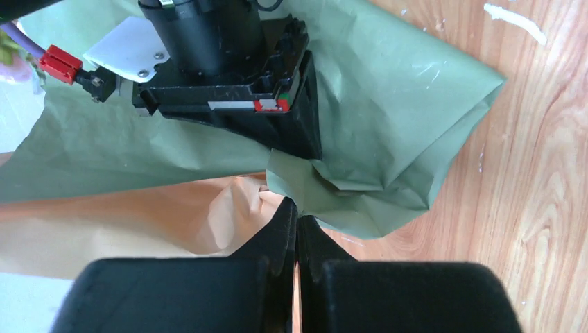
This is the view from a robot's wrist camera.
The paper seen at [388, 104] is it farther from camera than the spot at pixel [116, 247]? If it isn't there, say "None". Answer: Yes.
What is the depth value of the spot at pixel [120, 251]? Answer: 6 inches.
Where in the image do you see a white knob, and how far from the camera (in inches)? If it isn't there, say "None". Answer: None
